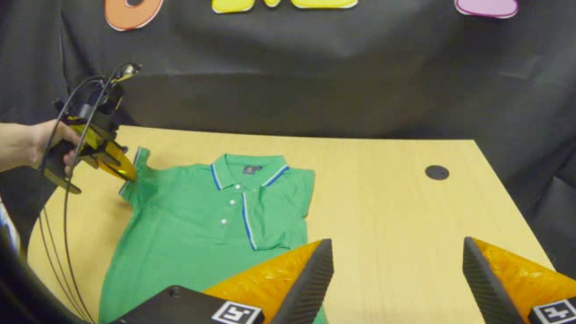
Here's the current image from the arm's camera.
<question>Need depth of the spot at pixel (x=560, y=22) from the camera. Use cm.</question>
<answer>around 33.8 cm</answer>
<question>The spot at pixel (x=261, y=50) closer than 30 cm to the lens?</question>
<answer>no</answer>
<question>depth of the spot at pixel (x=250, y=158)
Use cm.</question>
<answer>around 67.0 cm</answer>
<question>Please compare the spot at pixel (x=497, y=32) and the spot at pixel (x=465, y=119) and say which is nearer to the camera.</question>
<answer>the spot at pixel (x=497, y=32)</answer>
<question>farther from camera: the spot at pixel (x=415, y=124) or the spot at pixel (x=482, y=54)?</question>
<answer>the spot at pixel (x=415, y=124)</answer>
